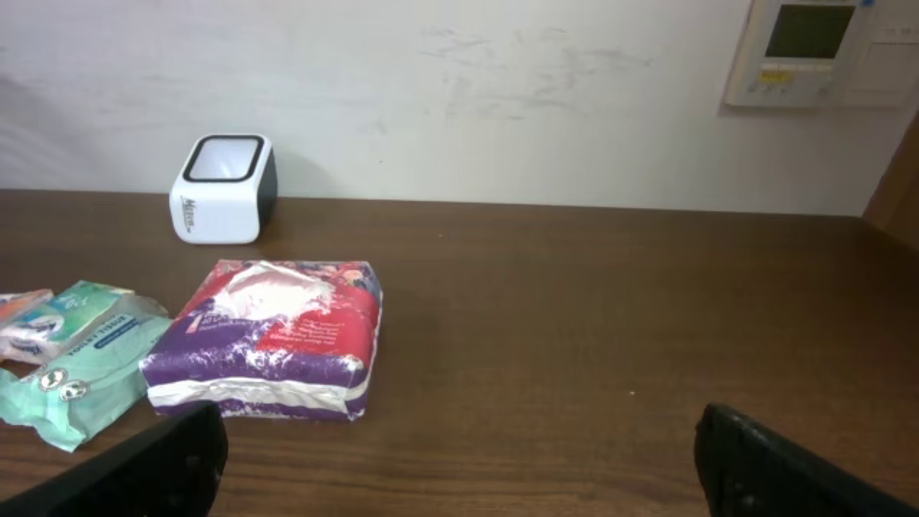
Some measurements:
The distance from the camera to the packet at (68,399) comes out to 0.27 m.
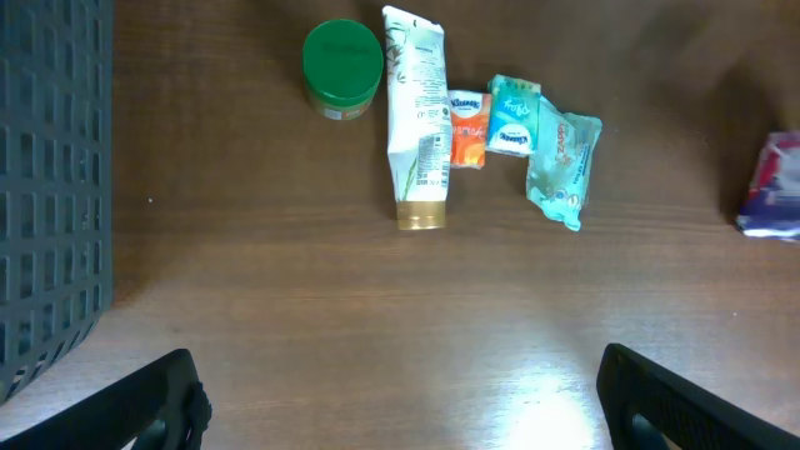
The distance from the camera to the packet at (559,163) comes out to 0.41 m.
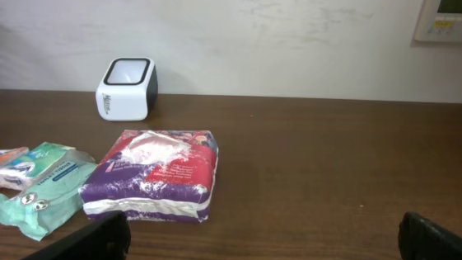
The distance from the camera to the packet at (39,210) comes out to 0.27 m.
